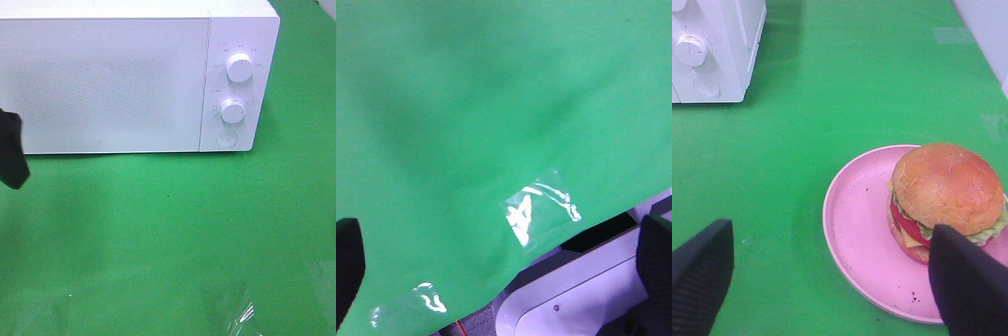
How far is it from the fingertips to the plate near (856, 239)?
~10.8in

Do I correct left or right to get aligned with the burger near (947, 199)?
right

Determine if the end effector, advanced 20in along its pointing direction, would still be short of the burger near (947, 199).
no

